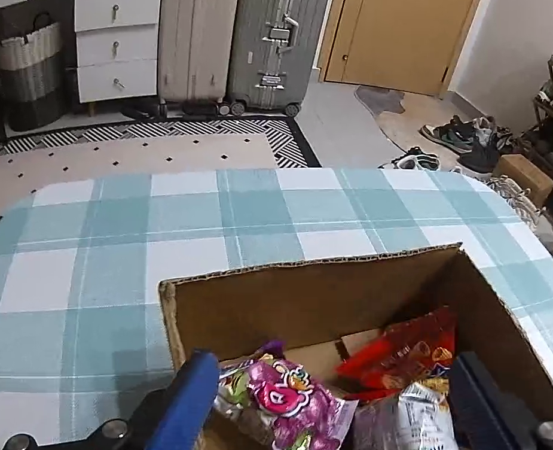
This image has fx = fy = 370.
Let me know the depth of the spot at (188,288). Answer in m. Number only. 0.222
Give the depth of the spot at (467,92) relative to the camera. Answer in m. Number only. 2.532
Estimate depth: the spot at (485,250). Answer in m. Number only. 0.481
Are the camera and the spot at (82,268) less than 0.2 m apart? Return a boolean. False
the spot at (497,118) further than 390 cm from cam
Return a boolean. False
